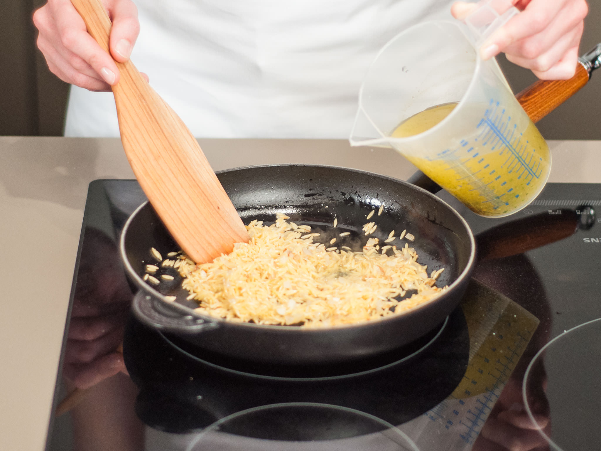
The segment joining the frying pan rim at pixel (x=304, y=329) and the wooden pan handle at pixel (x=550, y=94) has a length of 39.3 cm.
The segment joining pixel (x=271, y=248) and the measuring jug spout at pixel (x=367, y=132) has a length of 13.4 cm.
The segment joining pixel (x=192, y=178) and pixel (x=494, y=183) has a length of 26.6 cm.
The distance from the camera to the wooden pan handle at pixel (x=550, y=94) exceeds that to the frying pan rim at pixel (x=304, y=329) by 24.0 cm.
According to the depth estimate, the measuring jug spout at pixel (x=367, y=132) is 70.1 cm from the camera.
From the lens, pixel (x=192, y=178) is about 72.3 cm away.
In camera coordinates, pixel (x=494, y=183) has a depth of 71.0 cm.
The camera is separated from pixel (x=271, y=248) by 72.7 cm.
